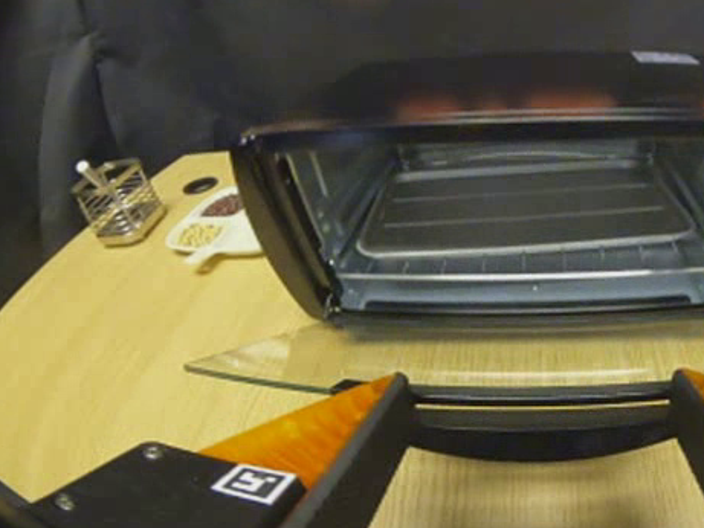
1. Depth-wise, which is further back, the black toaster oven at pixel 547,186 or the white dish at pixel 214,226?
the white dish
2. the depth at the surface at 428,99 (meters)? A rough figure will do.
0.29 meters
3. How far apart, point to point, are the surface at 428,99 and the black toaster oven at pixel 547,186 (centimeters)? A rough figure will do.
19 centimeters
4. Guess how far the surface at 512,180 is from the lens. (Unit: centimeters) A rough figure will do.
44 centimeters
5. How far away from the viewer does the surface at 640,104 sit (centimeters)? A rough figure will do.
22 centimeters
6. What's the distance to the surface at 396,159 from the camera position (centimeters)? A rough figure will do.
50 centimeters
